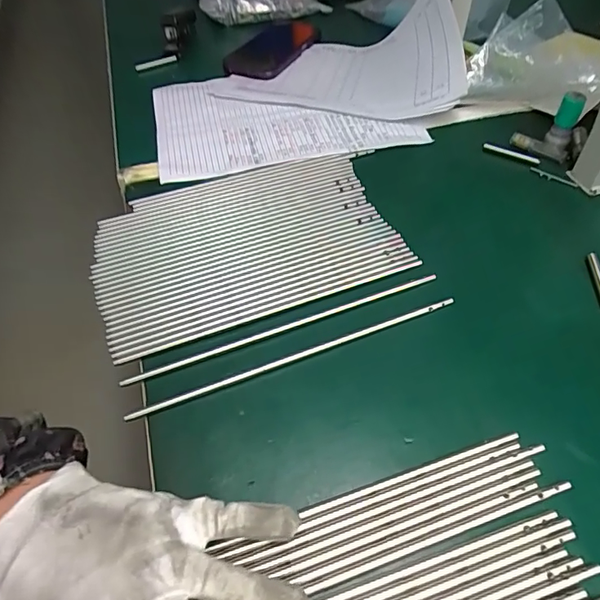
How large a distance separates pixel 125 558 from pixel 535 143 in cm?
52.2

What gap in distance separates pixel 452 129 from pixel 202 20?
46.9 centimetres

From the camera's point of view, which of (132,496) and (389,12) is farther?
(389,12)

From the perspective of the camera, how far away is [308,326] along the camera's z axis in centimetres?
36.3

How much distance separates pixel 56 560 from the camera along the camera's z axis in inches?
9.07

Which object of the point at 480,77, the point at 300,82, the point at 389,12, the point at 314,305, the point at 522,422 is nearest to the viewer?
the point at 522,422

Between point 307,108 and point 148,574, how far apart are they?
19.11 inches

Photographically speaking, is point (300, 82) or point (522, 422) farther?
point (300, 82)

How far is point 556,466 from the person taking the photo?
0.288m

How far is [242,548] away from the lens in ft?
0.859

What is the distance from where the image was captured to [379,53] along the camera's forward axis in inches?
26.73

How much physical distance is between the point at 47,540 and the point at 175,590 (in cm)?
6.7

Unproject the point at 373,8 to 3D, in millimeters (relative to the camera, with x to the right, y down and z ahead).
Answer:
(121, -476, 755)

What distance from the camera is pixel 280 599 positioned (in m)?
0.233

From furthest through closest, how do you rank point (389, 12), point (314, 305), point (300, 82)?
point (389, 12)
point (300, 82)
point (314, 305)

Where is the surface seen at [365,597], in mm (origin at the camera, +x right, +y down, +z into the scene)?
(34, 153, 248)

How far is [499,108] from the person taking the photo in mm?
548

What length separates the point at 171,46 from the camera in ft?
2.230

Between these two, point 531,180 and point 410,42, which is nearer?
point 531,180

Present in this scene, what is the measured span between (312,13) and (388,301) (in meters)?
0.622

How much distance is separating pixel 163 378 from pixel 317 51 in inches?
22.40

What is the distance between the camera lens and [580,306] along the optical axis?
383 mm

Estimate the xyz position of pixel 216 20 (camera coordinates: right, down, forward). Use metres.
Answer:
(-0.133, -0.455, 0.758)
